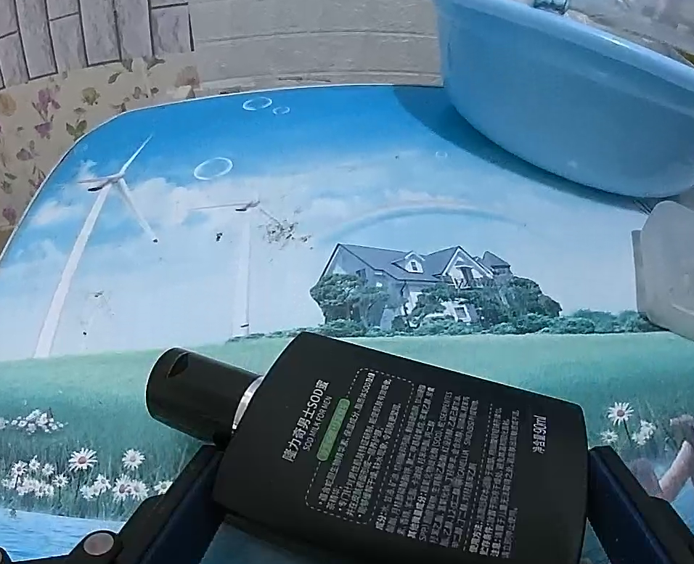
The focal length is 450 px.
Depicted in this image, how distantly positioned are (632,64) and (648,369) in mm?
120

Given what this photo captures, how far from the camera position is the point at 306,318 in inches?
6.28

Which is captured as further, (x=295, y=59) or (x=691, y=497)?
(x=295, y=59)

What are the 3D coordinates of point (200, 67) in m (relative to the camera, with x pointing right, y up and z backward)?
(-0.269, 0.385, -0.703)

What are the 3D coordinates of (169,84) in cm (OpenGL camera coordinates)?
(-33.5, 36.7, -72.3)

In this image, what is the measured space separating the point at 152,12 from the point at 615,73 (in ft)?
2.46

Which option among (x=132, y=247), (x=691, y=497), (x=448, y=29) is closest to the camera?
(x=691, y=497)

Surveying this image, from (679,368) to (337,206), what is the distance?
16.6 cm

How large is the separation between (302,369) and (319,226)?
0.09 m

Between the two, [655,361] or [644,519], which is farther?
[655,361]

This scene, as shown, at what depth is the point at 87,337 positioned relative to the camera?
0.15 metres

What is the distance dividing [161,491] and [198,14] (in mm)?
753

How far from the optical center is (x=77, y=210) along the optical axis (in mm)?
212

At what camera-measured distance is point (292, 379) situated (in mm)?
111

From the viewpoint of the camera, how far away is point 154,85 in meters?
0.72

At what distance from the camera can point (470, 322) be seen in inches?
6.19

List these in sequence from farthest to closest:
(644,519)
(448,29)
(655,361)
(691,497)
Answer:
(448,29) > (655,361) > (691,497) > (644,519)

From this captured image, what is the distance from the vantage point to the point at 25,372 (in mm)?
143

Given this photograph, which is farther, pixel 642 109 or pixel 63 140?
pixel 63 140

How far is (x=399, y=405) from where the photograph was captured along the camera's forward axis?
0.343ft

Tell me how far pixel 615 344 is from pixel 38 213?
0.30 m

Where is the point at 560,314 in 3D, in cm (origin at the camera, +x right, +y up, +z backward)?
(8.3, -1.2, -16.0)

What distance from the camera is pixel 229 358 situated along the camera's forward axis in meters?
0.15
